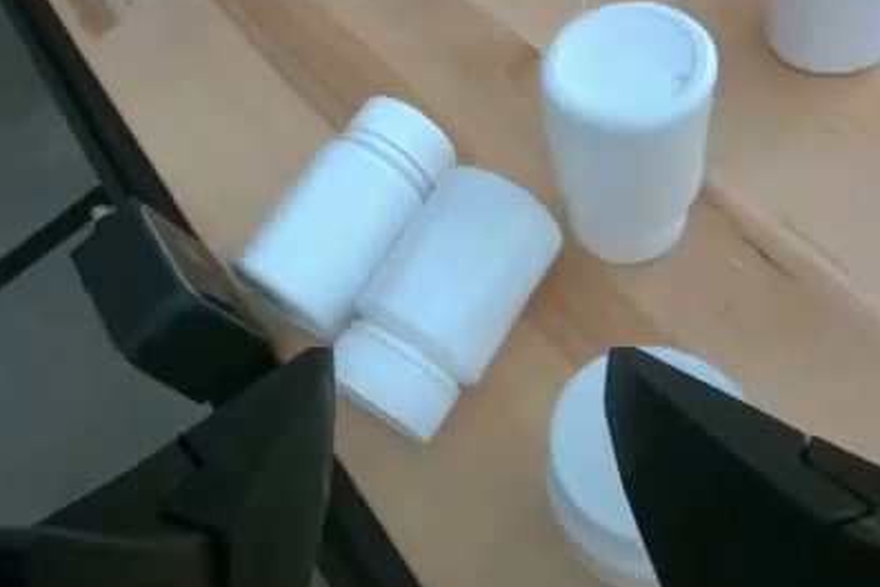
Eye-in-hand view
Prompt: At which pixel can you see an upright bottle, and how far away, in centimeters?
Response: 585,454, 15.8 centimeters

